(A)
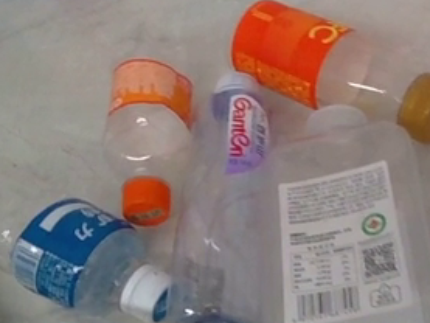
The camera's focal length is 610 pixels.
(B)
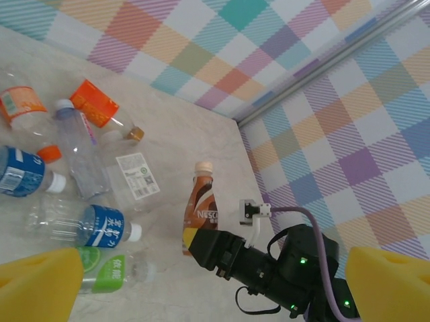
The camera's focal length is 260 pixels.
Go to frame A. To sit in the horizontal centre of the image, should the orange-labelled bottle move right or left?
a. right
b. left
b
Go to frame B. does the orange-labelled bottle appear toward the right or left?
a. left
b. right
a
